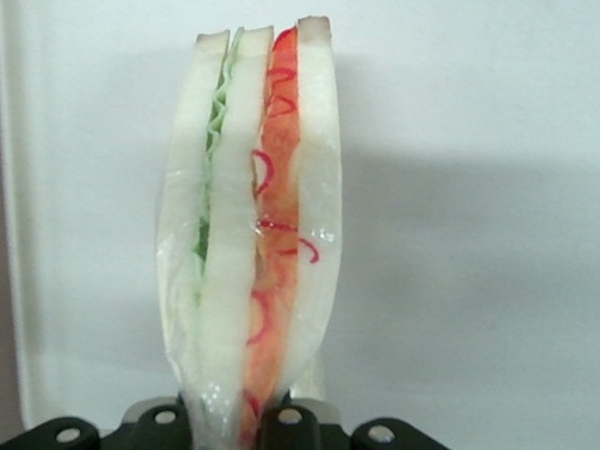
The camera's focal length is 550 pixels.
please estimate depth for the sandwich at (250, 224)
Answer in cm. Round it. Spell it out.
fourteen centimetres

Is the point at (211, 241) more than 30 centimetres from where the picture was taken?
no

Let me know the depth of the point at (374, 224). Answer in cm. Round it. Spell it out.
twenty-five centimetres

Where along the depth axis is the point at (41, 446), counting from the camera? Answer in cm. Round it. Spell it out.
eleven centimetres

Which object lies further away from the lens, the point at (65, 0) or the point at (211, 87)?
the point at (65, 0)

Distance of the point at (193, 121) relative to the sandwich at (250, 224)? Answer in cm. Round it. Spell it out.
four centimetres

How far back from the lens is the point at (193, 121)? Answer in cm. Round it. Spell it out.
sixteen centimetres

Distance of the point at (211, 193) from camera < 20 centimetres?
yes

